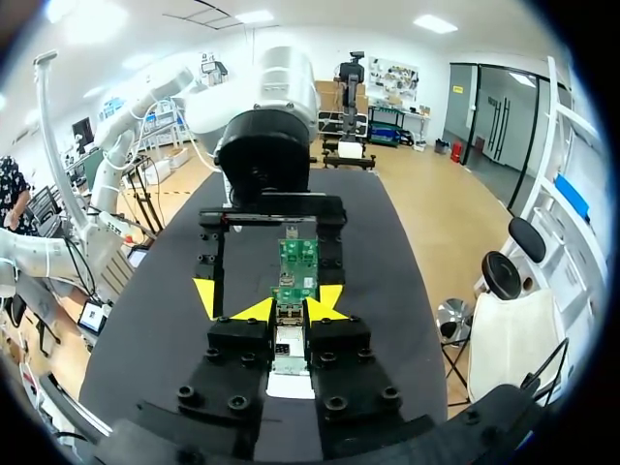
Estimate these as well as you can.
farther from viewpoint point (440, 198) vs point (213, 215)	point (440, 198)
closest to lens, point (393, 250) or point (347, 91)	point (393, 250)
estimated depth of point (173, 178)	2.6 metres
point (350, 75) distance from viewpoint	1.7 metres
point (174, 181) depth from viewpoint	2.5 metres
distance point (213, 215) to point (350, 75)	2.3 metres
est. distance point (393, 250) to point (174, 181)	2.9 metres
